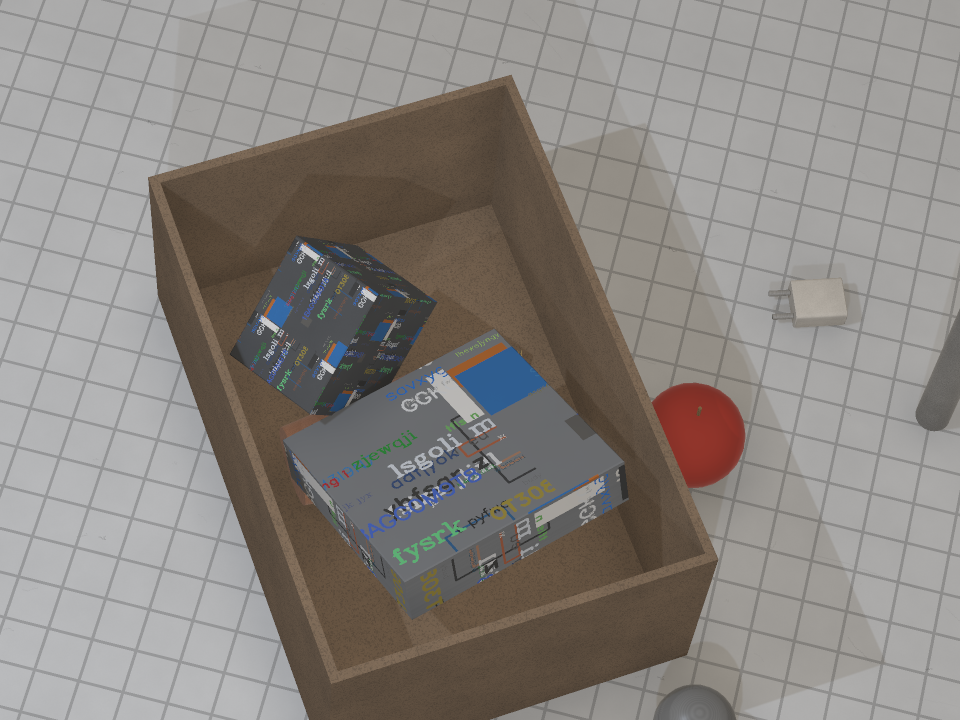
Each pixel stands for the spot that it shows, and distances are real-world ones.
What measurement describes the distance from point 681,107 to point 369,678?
1.932ft

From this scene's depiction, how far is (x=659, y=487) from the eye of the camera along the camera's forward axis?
1988 mm

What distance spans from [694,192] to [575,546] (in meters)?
0.302

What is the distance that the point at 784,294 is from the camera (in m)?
2.193

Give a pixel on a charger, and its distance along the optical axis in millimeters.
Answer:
(814, 302), 2183 millimeters

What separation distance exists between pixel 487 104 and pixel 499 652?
0.395m

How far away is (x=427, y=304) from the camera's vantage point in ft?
6.652

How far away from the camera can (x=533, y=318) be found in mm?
2181

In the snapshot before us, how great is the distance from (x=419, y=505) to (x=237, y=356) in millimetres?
169

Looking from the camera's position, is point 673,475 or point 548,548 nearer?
point 673,475

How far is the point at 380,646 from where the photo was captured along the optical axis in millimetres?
2062

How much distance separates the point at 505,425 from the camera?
1983 mm

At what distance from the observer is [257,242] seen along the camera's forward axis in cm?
214.5

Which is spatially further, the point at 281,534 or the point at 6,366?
the point at 6,366

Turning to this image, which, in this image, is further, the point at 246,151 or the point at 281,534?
the point at 246,151

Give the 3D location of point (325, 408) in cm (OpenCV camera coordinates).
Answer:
(-10.2, 3.2, 199.5)

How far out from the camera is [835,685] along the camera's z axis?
2.072 m

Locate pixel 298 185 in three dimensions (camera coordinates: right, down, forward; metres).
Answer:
(-0.126, -0.121, 2.093)
